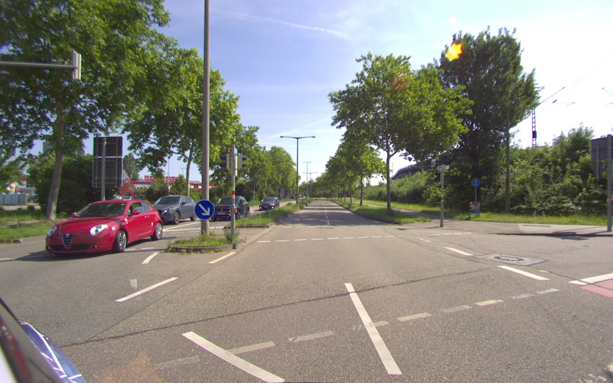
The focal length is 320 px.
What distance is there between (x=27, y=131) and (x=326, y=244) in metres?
17.0

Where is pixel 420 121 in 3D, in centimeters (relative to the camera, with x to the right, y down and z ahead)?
(836, -474, 2253)

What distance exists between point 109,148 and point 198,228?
793 centimetres

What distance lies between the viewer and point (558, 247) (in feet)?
35.4

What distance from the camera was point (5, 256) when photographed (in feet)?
27.3

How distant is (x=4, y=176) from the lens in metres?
18.9

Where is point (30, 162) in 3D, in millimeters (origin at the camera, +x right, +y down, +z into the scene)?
(-14706, -1467, 17263)

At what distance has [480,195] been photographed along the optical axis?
31624mm

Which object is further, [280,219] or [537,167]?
[537,167]

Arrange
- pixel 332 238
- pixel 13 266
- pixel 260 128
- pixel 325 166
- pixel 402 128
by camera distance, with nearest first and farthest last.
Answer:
1. pixel 13 266
2. pixel 332 238
3. pixel 402 128
4. pixel 260 128
5. pixel 325 166

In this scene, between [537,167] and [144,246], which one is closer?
[144,246]

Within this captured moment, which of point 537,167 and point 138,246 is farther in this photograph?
point 537,167

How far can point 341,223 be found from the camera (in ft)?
65.0

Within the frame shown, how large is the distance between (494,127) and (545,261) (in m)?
23.6

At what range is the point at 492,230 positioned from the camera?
53.8ft

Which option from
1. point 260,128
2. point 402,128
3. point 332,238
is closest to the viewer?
point 332,238

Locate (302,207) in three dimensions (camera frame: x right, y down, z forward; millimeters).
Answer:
(94, 2213, 42722)

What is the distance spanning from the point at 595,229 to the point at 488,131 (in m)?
16.7

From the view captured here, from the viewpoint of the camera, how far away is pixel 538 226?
57.7ft

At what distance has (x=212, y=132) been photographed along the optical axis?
26.9 metres

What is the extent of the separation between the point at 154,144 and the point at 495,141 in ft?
102

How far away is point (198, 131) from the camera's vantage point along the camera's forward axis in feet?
89.2

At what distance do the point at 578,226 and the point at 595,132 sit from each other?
588 inches
